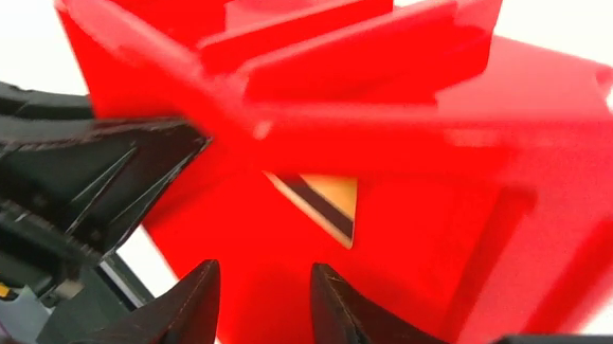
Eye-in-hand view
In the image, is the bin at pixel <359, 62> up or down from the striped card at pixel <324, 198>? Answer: Up.
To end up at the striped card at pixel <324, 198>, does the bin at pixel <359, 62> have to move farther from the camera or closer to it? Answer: Farther.
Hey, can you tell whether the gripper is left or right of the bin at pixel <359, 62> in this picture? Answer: Left.
